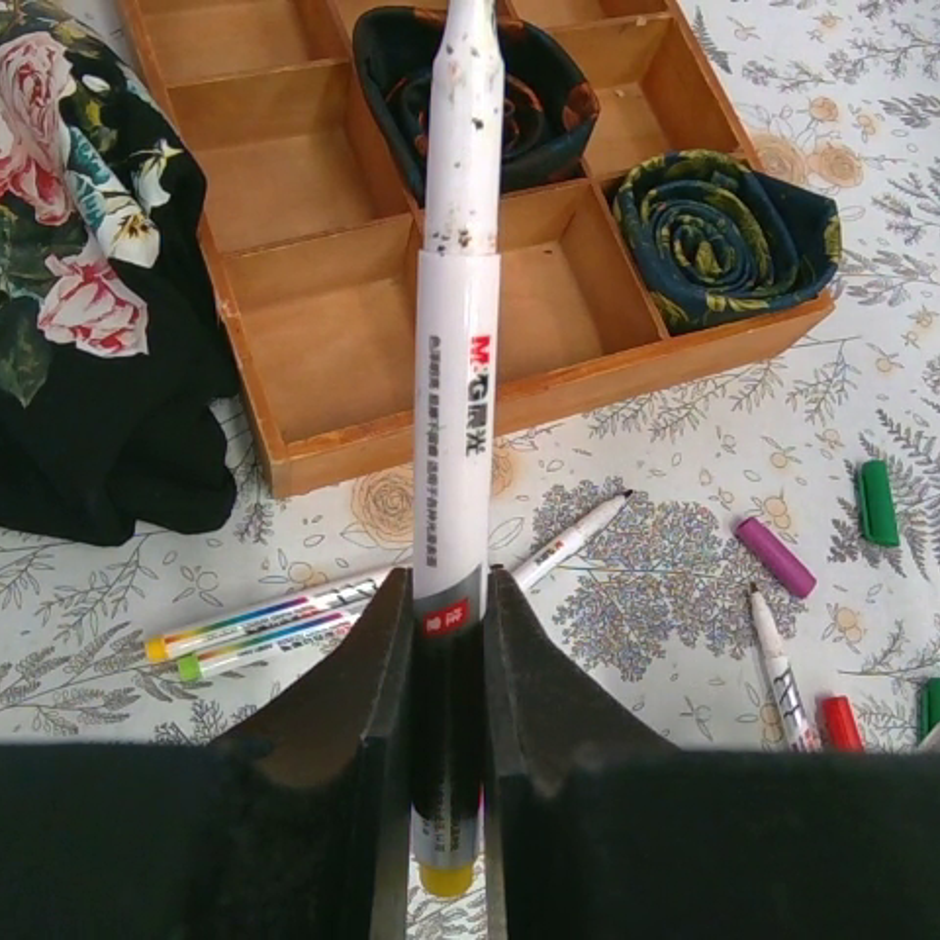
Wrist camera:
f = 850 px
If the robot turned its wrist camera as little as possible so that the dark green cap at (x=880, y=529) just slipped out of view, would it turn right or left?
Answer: left
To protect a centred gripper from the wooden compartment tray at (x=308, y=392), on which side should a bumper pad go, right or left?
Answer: left
